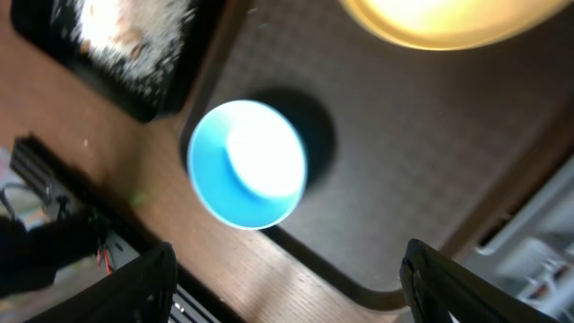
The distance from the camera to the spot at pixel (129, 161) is 390 millimeters.
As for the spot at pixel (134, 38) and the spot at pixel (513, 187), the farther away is the spot at pixel (134, 38).
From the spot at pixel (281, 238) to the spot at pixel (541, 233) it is 217 millimeters.
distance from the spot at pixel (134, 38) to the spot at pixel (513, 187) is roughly 418 millimeters
